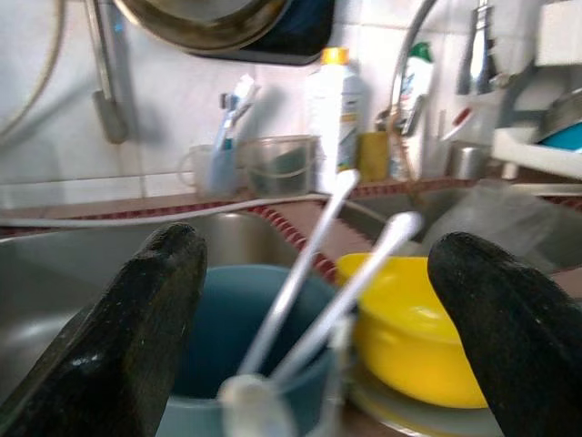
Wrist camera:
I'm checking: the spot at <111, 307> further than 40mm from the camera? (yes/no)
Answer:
Yes
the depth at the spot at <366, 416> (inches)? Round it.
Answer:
8in
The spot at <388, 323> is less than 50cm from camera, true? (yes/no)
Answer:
Yes
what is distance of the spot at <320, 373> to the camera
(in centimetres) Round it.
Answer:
12cm
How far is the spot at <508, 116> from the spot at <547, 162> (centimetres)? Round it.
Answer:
16cm
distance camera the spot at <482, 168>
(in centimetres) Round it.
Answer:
75cm
